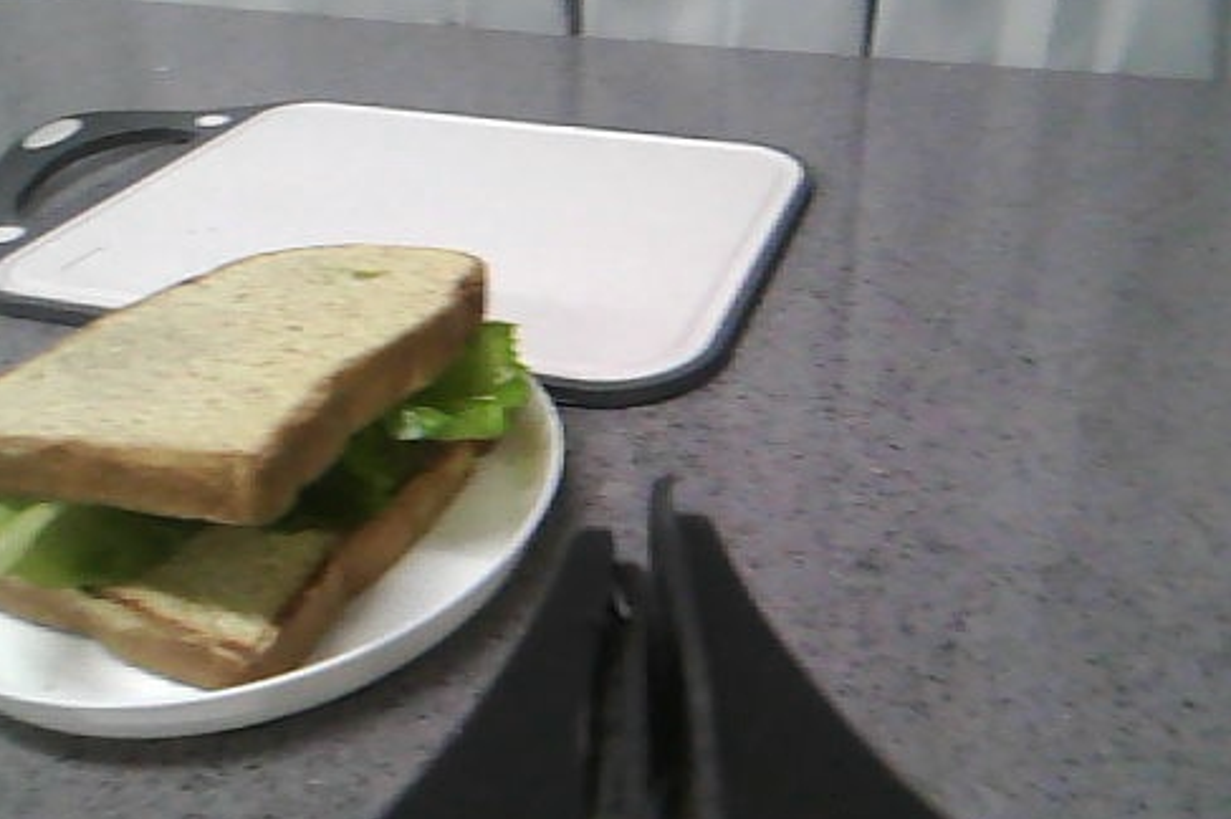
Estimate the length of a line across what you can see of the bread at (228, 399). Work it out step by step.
Physical span ≈ 13.4 cm
Endpoints: (10, 495), (483, 289)
Span in pixels = √((483 - 10)² + (495 - 289)²) = 516 px
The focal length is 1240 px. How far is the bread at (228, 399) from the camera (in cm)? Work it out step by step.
Distance = focal length × physical span / span in pixels = 1240 × 13.4 / 516 = 32.2 cm
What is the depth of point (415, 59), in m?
0.796
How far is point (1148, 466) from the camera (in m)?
0.391
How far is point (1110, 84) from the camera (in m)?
0.724
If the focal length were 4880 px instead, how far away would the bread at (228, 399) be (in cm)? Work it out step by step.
Distance = focal length × physical span / span in pixels = 4880 × 13.4 / 516 = 126.7 cm
